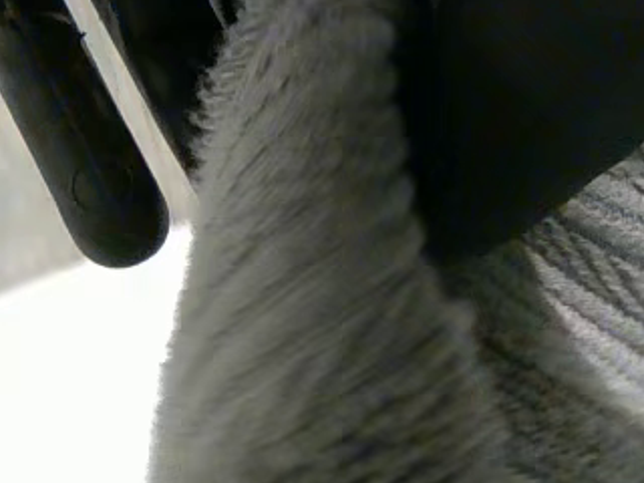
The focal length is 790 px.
Q1. Which lies at a shorter distance from the camera: the spot at (x=55, y=270) or the spot at (x=99, y=475)?
(A) the spot at (x=55, y=270)
(B) the spot at (x=99, y=475)
A1. B

Q2. How far back from the lens is the spot at (x=95, y=323)?
(A) 191.9 inches
(B) 47.3 inches
(C) 95.3 inches
(D) 23.5 inches
A2. D

Q3. camera to the spot at (x=19, y=286) distance pls
(A) 27.1 inches
(B) 12.6 inches
(C) 18.5 inches
A3. A

Q4. If I drew a straight line from the spot at (x=71, y=383) to the spot at (x=115, y=379), how long would it be?
(A) 1.3 inches
(B) 2.1 inches
A4. A

